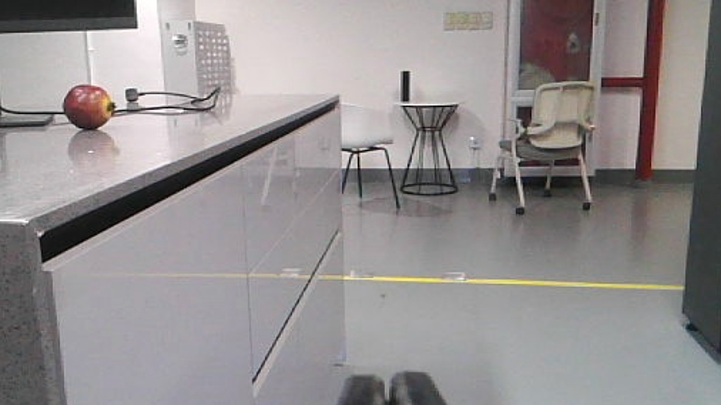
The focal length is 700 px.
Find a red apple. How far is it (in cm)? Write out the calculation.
Pixel: (87, 106)
Edges: (71, 122), (103, 90)
Span in pixels = √((103 − 71)² + (122 − 90)²) = 45 px
Real span ≈ 7.7 cm
Depth = focal length × real span / span in pixels = 700 × 7.7 / 45 = 119.8 cm
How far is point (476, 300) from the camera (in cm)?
315.5
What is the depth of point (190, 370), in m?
0.898
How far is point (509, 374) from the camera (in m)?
2.412
